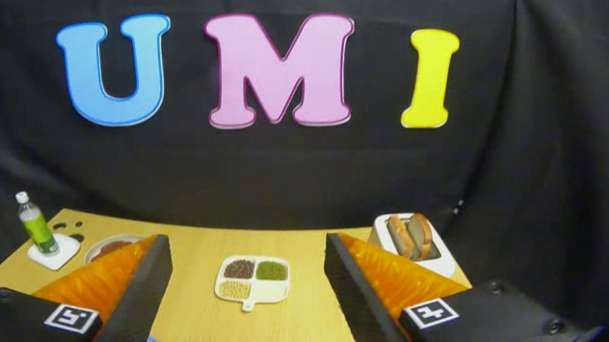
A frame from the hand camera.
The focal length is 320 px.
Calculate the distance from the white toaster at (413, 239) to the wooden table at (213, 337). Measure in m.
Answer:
0.412 metres
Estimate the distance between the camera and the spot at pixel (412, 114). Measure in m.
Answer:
0.820 metres
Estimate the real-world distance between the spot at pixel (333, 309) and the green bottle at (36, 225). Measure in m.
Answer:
0.718 metres
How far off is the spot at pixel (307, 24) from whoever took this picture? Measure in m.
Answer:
0.671 metres
